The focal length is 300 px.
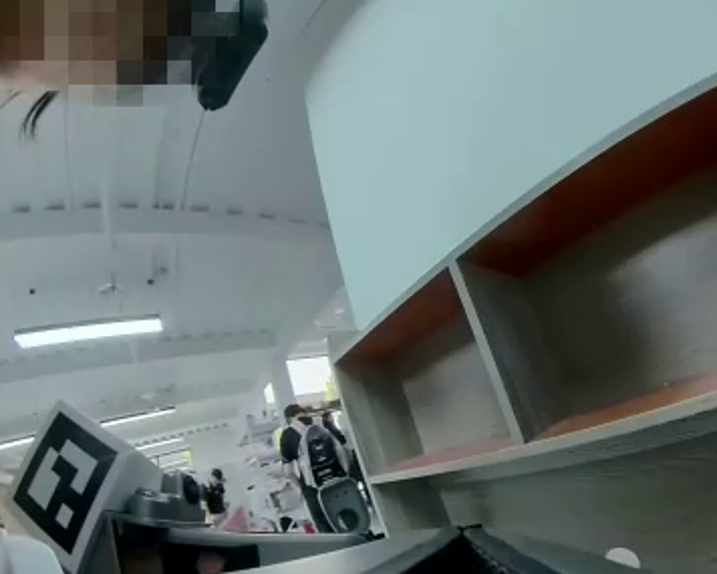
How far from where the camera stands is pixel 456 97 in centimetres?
51.1

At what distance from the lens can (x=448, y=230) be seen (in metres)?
0.499

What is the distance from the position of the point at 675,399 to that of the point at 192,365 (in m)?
4.290

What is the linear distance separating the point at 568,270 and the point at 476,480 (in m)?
0.357

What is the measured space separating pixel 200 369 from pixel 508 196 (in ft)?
13.852

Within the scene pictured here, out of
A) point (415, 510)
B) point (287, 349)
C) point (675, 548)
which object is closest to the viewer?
point (675, 548)

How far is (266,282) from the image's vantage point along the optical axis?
9.866 ft

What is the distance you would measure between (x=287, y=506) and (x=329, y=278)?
2.765 meters

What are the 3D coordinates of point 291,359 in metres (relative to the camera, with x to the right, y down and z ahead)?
(-0.922, 0.927, 4.125)

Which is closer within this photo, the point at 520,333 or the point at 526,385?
the point at 526,385

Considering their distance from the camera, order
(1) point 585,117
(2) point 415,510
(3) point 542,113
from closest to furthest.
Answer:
(1) point 585,117 → (3) point 542,113 → (2) point 415,510

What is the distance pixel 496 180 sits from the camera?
42.6 centimetres

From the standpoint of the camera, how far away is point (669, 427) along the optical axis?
173 millimetres

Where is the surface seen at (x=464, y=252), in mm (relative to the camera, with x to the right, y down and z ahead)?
(105, -38, 304)

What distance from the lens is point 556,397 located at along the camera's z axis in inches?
11.03

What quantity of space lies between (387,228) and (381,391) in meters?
0.325

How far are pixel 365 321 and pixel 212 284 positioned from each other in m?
2.506

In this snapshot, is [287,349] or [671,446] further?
[287,349]

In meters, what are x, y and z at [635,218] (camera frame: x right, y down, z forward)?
(0.291, -0.099, 0.253)

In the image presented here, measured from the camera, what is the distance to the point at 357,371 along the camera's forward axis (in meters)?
0.542

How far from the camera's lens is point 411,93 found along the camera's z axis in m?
0.617

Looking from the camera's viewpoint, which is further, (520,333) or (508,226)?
(520,333)

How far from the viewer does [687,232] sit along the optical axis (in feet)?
0.663
